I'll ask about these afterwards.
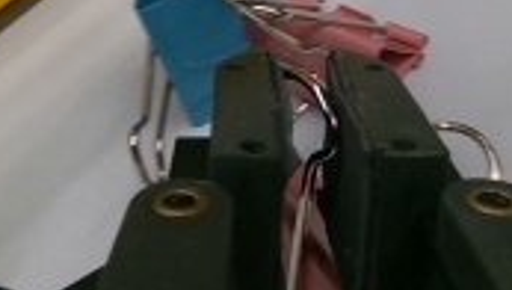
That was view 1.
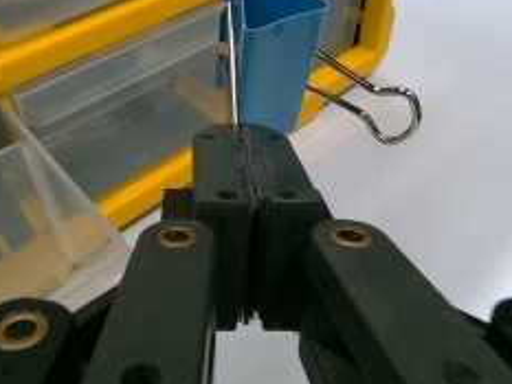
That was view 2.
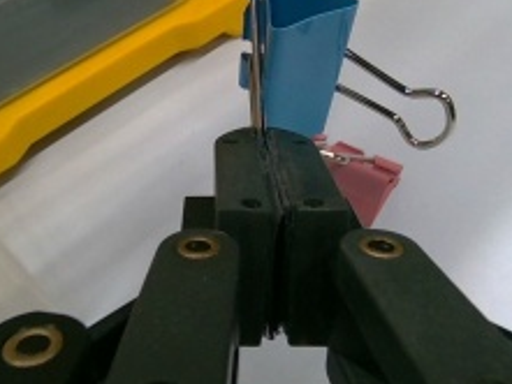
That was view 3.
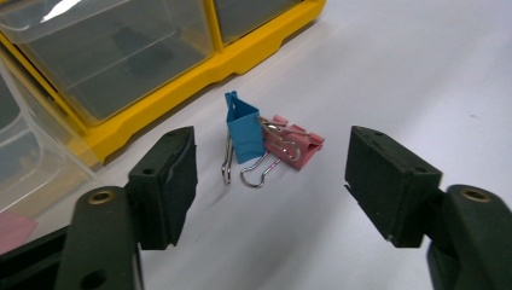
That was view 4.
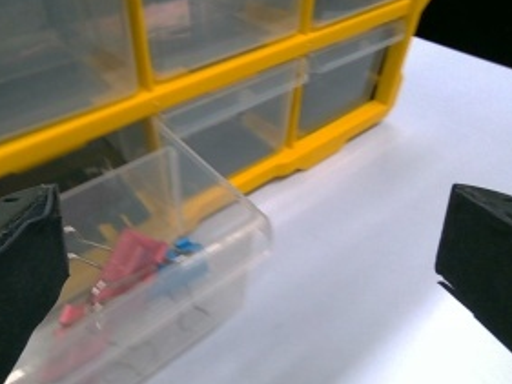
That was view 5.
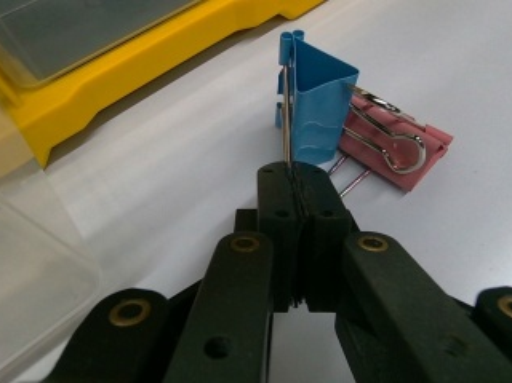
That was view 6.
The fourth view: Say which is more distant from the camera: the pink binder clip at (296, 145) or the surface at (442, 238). the pink binder clip at (296, 145)
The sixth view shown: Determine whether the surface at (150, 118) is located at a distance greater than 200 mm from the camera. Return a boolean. false
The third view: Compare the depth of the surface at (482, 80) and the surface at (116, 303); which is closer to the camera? the surface at (116, 303)
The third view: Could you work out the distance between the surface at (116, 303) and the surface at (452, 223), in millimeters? roughly 117 mm
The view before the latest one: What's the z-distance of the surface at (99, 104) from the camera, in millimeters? roughly 195 mm
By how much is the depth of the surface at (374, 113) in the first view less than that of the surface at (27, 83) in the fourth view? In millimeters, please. 46 mm
